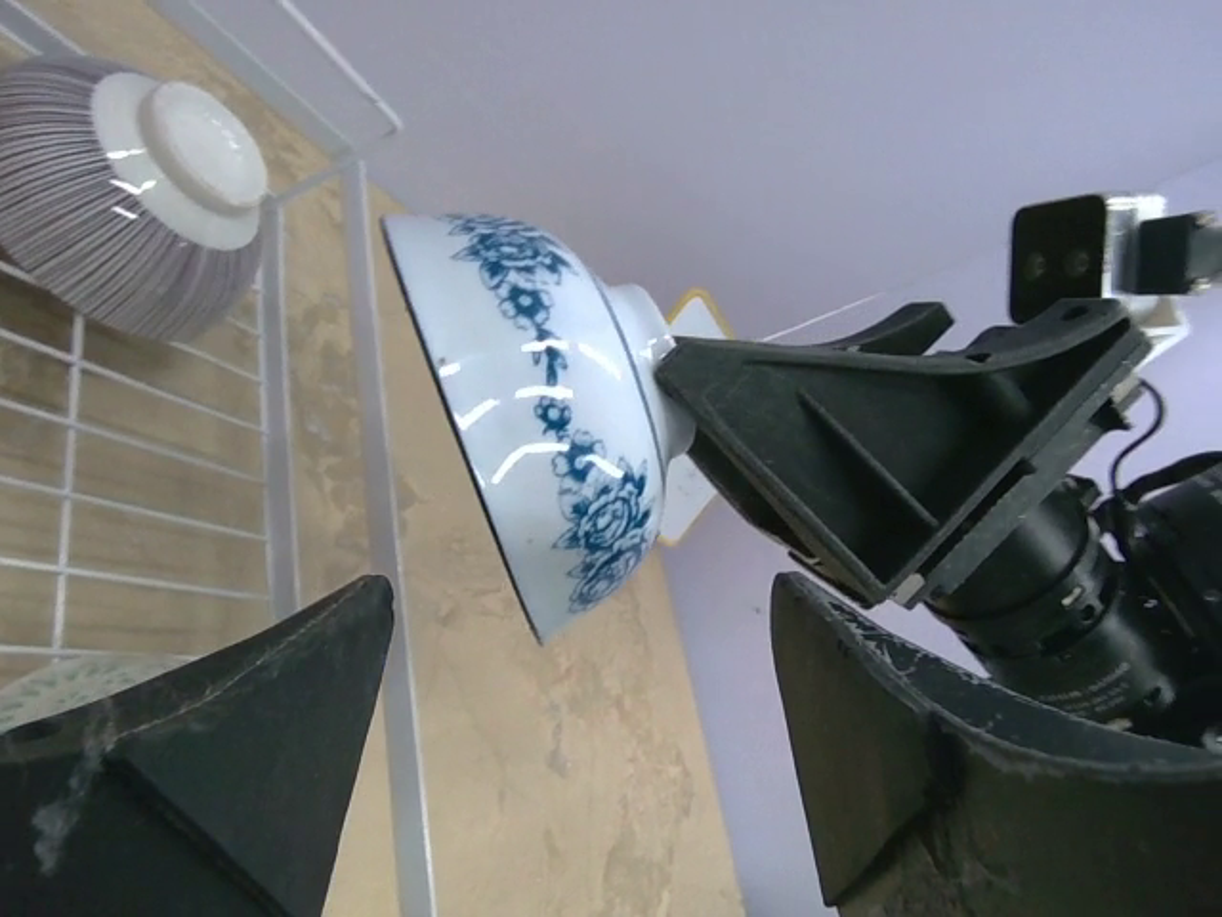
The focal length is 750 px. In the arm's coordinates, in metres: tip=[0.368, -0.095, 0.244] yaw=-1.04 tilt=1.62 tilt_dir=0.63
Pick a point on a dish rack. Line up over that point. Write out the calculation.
Dish rack: pixel (273, 419)
Spot straight below the gripper: left of the picture
Gap right in the picture ≈ 0.009 m
Gap up in the picture ≈ 0.174 m
Picture right, in the arm's axes = (cos(yaw), sin(yaw)) = (cos(-1.04), sin(-1.04)) = (0.506, -0.862)
Picture up, in the arm's axes = (-sin(yaw), cos(yaw)) = (0.862, 0.506)
Move = gap right × picture right + gap up × picture up = 0.009 × (0.506, -0.862) + 0.174 × (0.862, 0.506) = (0.155, 0.080) m
New position = tip + move = (0.368, -0.095) + (0.155, 0.080) = (0.523, -0.015) m
Length of the move = √(0.155² + 0.080²) = 0.174 m
Already lined up (within 0.02 m)? 0.174 ≥ 0.02, so no
